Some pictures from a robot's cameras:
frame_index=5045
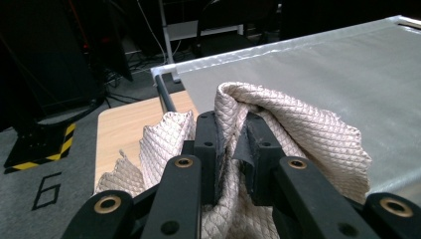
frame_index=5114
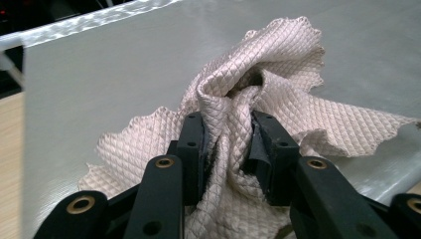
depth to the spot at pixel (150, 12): 23 centimeters
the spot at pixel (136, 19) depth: 22 centimeters
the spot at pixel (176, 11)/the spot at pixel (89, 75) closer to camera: the spot at pixel (89, 75)
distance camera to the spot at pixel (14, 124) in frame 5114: 39 centimeters
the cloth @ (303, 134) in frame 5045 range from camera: 10 centimeters
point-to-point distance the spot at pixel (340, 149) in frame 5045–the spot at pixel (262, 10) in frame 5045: 129 centimeters
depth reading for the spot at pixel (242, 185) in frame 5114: 9 centimeters
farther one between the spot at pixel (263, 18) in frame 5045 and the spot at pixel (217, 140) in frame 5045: the spot at pixel (263, 18) in frame 5045
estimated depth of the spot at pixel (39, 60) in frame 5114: 18 centimeters
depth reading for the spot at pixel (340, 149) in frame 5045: 10 centimeters
